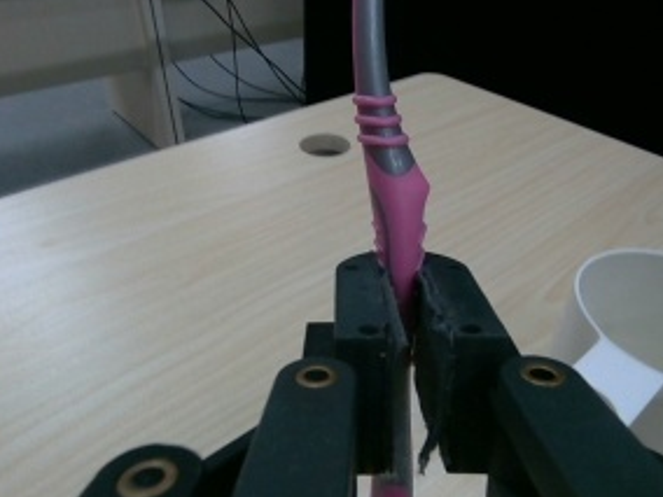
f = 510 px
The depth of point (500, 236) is 38 cm.
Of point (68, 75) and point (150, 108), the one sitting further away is point (150, 108).
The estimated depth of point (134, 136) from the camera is 205 cm.
